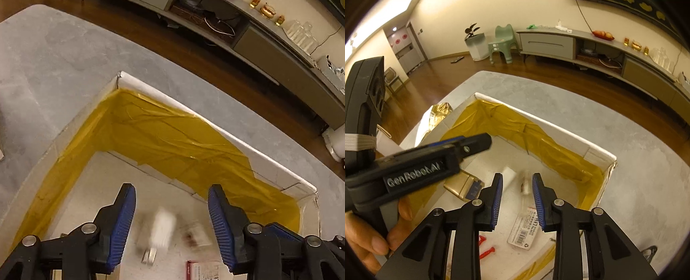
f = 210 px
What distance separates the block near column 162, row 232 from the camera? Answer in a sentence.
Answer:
The depth of the block near column 162, row 232 is 8.4in.
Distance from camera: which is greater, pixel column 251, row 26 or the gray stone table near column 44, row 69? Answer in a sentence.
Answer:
Ranking pixel column 251, row 26 and the gray stone table near column 44, row 69 by depth, the farther comes out as pixel column 251, row 26.
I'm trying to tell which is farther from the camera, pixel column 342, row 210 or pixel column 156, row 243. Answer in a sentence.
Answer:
Checking pixel column 342, row 210 against pixel column 156, row 243, the farther from the camera turns out to be pixel column 342, row 210.
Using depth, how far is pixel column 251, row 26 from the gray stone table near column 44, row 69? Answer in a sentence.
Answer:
Going straight from pixel column 251, row 26 to the gray stone table near column 44, row 69 covers 46.8in.
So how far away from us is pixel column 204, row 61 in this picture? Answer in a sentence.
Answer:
From the lens, pixel column 204, row 61 is about 51.3in away.
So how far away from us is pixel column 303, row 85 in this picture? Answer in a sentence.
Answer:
From the viewpoint of this photo, pixel column 303, row 85 is 47.6in away.
